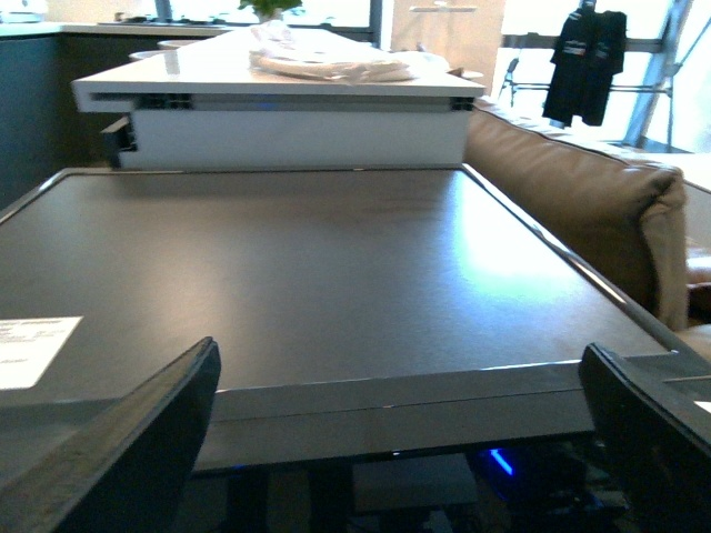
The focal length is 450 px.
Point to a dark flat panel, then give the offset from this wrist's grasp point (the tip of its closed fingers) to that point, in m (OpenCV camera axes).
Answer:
(300, 267), offset (-0.062, -0.024, 0.318)

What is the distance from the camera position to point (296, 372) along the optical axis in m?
0.292

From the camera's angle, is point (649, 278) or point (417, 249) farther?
point (649, 278)

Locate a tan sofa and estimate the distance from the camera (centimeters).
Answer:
(578,200), 69.8 centimeters

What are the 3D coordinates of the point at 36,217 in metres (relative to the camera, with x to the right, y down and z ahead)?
(-0.367, -0.064, 0.506)

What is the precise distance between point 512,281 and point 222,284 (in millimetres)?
263

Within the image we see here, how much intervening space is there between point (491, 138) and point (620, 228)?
1.582 feet

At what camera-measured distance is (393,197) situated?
0.608 metres

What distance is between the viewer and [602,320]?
1.183 feet

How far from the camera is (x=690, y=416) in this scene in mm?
74

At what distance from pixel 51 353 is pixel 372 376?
214mm

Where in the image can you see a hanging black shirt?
(581, 62)

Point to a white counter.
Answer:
(278,104)

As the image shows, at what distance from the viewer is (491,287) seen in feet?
1.312

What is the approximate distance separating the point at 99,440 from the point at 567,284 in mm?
417

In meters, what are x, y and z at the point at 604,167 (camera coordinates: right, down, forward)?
(0.386, -0.163, 0.679)

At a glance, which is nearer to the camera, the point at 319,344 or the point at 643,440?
the point at 643,440

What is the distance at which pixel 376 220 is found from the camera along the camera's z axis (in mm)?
532

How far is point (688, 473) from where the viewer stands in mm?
71

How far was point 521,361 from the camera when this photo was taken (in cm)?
30.9

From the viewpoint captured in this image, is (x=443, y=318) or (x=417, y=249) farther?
(x=417, y=249)
